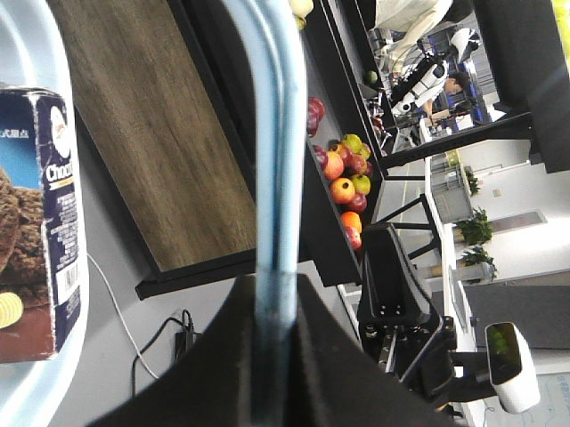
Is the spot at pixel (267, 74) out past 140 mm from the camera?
no
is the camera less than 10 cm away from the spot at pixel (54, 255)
no
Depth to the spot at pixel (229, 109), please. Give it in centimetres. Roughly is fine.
about 107 cm
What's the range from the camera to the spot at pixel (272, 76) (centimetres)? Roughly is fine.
about 9 cm
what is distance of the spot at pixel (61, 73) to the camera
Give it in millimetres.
about 229 mm
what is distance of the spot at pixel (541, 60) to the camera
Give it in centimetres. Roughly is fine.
about 111 cm
